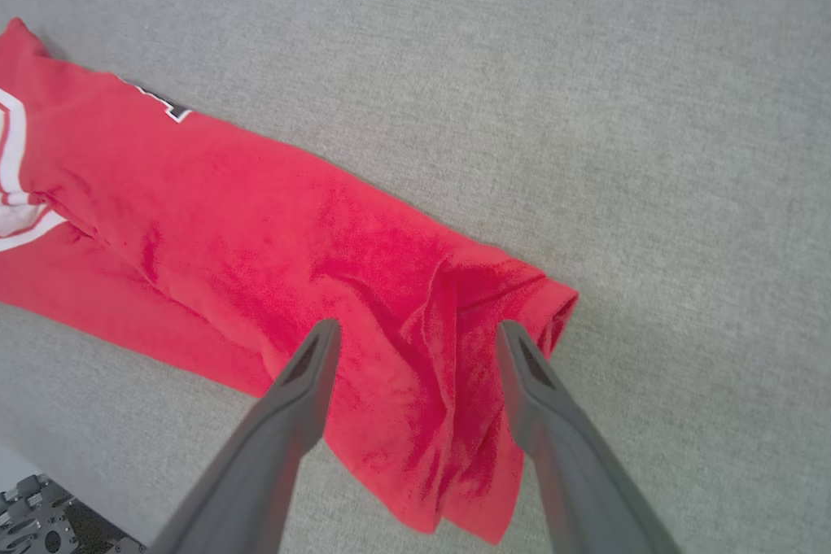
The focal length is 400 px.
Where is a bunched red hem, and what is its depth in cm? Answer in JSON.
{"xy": [463, 294], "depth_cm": 17.2}
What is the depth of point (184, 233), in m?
0.206
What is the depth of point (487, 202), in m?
0.194
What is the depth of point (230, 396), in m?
0.210
